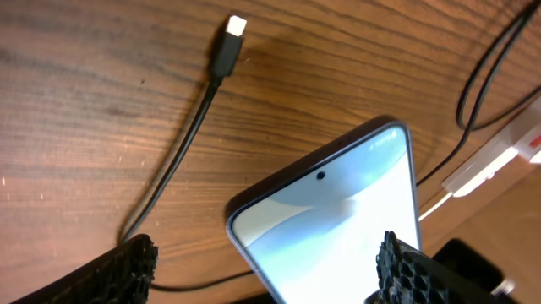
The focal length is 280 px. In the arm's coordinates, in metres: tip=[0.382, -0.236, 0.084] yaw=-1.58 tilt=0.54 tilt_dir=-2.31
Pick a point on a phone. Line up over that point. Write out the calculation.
Phone: at (310, 223)
Going straight down, the gripper lands at: (261, 233)
Offset right in the image ~ 0.020 m
Offset up in the image ~ -0.005 m, ignoring height (the point only appears above the landing spot because of the viewpoint)
Image right, in the arm's axes = (cos(yaw), sin(yaw)) = (cos(-1.58), sin(-1.58)) = (-0.009, -1.000)
Image up, in the arm's axes = (-sin(yaw), cos(yaw)) = (1.000, -0.009)
Move = offset right * image right + offset up * image up = 0.020 * (-0.009, -1.000) + (-0.005) * (1.000, -0.009) = (-0.005, -0.020) m
Goal = tip + move = (0.382, -0.236) + (-0.005, -0.020) = (0.377, -0.256) m
Length of the move = sqrt((-0.005)**2 + (-0.020)**2) = 0.021 m
Already lined up (within 0.02 m)? 0.021 >= 0.02, so no
